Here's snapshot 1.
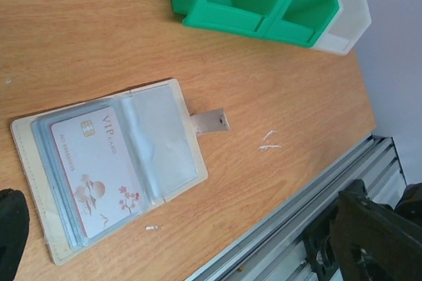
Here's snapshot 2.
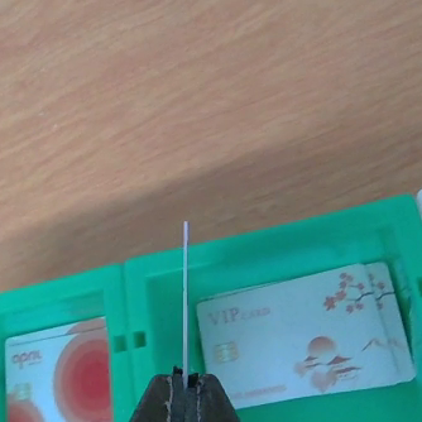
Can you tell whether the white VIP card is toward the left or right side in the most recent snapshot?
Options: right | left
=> right
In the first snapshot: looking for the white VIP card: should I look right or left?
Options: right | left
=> left
